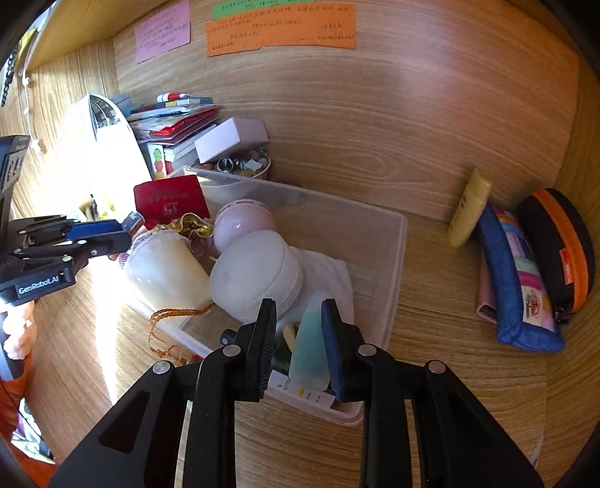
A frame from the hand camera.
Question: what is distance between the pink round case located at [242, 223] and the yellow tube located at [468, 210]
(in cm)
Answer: 24.9

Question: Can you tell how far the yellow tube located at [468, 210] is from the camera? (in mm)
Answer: 213

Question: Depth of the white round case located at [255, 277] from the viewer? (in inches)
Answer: 5.5

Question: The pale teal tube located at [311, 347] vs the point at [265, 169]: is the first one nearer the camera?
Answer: yes

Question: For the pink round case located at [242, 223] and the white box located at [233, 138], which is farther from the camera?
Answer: white box

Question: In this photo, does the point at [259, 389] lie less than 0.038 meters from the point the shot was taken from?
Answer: no

